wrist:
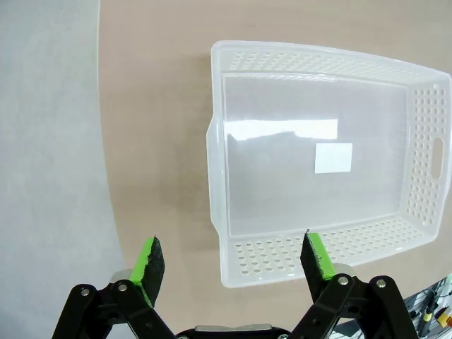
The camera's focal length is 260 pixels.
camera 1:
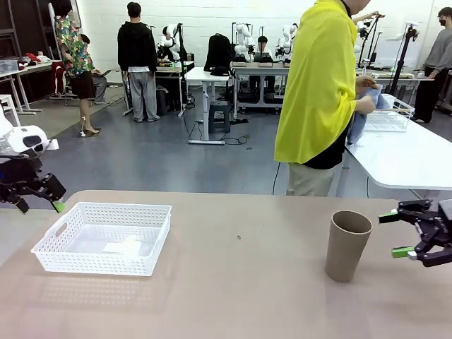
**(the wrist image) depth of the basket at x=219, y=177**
That's 20.2 cm.

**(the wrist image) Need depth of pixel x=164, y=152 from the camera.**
26.7 cm or so.

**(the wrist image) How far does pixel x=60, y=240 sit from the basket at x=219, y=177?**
Looks like 120.8 cm.

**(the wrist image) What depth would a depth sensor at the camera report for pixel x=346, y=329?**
I'd say 53.9 cm.

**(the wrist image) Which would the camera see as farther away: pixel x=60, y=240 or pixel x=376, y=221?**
My answer is pixel x=60, y=240.

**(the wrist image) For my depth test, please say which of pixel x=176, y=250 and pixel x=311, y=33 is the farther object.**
Pixel x=176, y=250 is deeper.

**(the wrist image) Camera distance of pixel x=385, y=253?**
The depth is 24.1 cm.

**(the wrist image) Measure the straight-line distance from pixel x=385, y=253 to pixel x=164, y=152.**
27.2 cm

